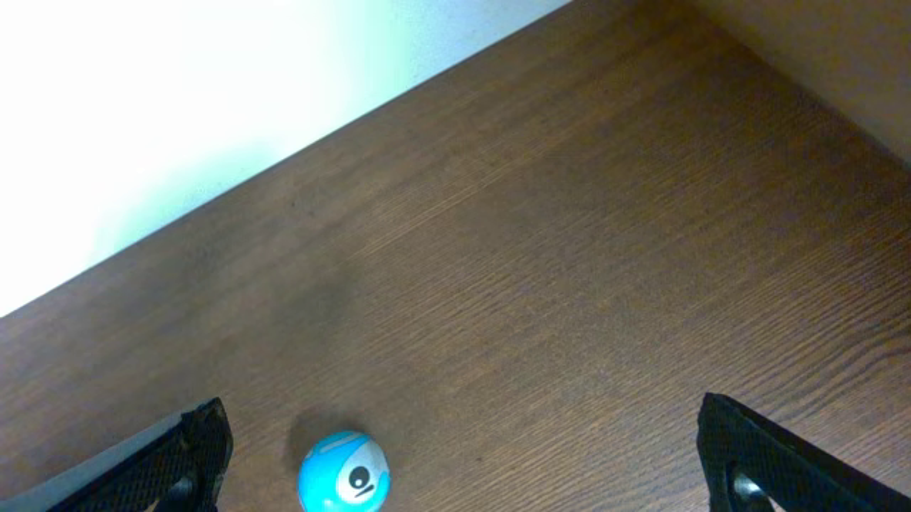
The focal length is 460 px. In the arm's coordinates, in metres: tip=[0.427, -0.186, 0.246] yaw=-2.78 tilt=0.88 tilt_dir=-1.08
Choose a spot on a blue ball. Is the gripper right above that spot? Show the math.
Blue ball: pixel (346, 477)
Going straight down, the gripper lands at: (510, 456)
Error right in the picture ≈ -0.098 m
Error up in the picture ≈ -0.013 m
Picture right, in the arm's axes = (cos(yaw), sin(yaw)) = (cos(-2.78), sin(-2.78)) = (-0.935, -0.354)
Picture up, in the arm's axes = (-sin(yaw), cos(yaw)) = (0.354, -0.935)
Move = error right × picture right + error up × picture up = -0.098 × (-0.935, -0.354) + (-0.013) × (0.354, -0.935) = (0.087, 0.047) m
Target = tip + move = (0.427, -0.186) + (0.087, 0.047) = (0.514, -0.139) m
Distance to move = √(0.087² + 0.047²) = 0.099 m
Lined up (within 0.02 m)? 0.099 ≥ 0.02, so no
